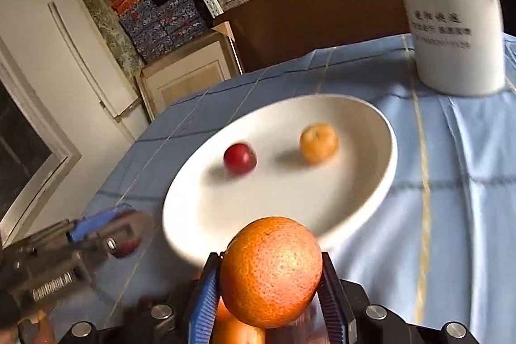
> To pick up the orange seen at (271,266), how wide is it across?
1.5 inches.
> I'm curious how wide the red fruit seen at (239,158) is.
1.4 inches.
> What's the straight distance from the red fruit seen at (239,158) over to the white oval plate seen at (331,197)?
4.6 inches.
> ok so the white oval plate and the orange seen at (271,266), which one is further away from the camera in this shot
The white oval plate.
